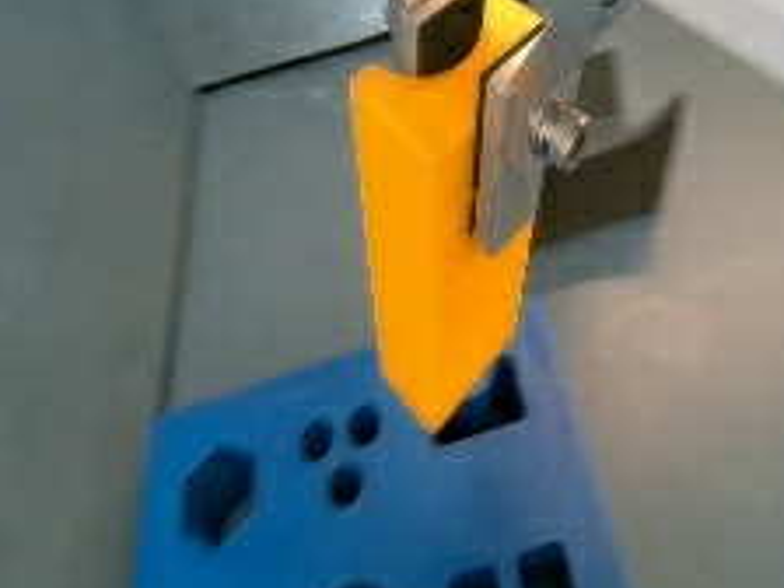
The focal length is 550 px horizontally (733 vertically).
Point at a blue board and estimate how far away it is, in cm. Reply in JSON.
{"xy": [285, 516], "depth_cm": 27.4}
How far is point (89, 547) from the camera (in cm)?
30.2
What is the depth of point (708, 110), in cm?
43.8
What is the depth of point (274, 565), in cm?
26.4
